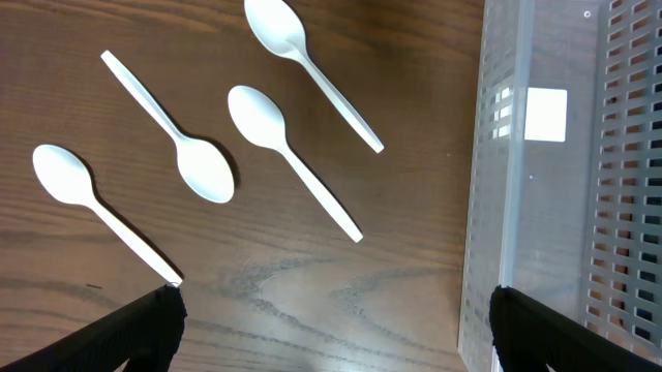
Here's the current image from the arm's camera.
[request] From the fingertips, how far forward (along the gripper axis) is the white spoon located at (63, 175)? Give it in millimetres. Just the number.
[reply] 187
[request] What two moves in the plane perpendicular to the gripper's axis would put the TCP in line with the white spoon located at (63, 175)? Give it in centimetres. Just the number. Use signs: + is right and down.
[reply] -23.0, 4.4
